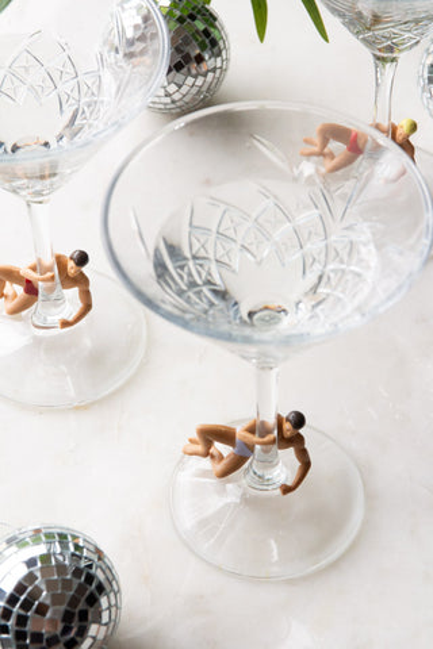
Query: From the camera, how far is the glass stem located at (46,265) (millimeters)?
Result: 630
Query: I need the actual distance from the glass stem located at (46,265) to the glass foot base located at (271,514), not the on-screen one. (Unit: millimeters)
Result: 133
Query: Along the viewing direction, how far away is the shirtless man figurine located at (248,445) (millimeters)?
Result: 580
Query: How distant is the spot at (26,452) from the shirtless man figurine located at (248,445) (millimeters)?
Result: 88
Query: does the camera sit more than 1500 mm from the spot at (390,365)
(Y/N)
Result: N.
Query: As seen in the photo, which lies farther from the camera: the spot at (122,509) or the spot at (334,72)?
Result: spot at (334,72)
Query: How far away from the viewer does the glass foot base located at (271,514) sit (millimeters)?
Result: 592
